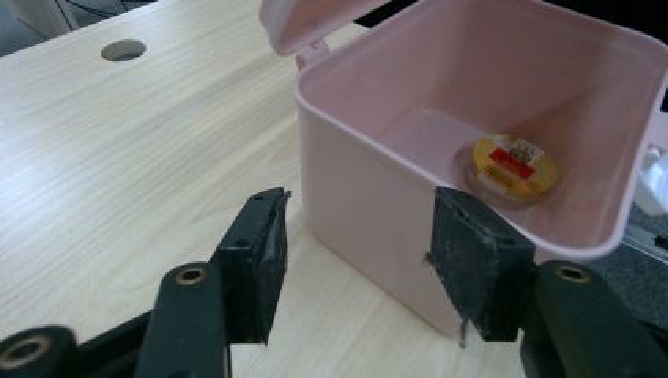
1. Which is closer to where the photo was taken from, the surface at x=383, y=237 or the small round tin @ x=512, y=166?
the surface at x=383, y=237
2. Guess how far the surface at x=123, y=134 is from the lens.
321 millimetres
3. Please report the distance between the lens and the surface at x=268, y=265.
83 millimetres
